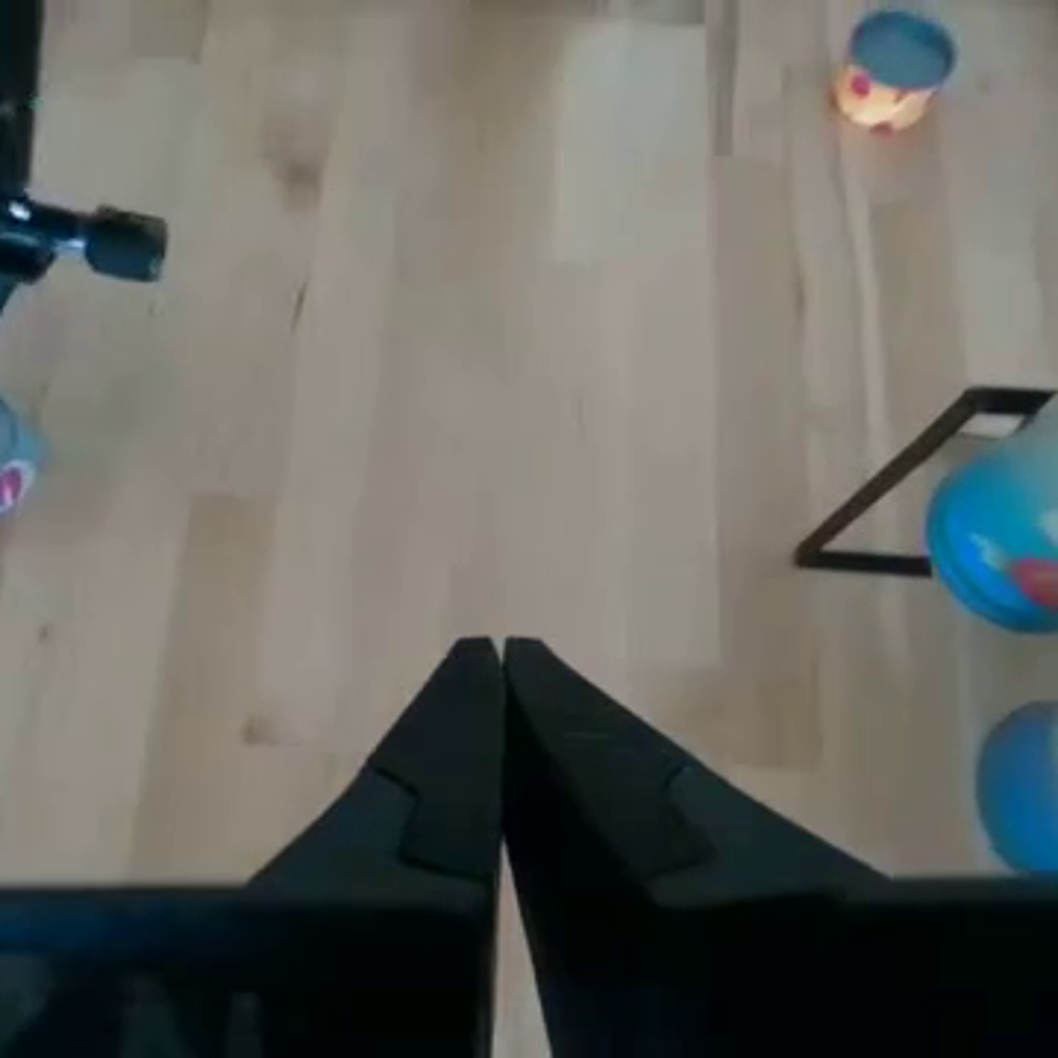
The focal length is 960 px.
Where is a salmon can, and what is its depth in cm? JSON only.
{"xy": [903, 54], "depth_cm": 57.3}
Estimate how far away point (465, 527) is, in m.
0.509
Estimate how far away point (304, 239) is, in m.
0.575
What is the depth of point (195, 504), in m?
0.517
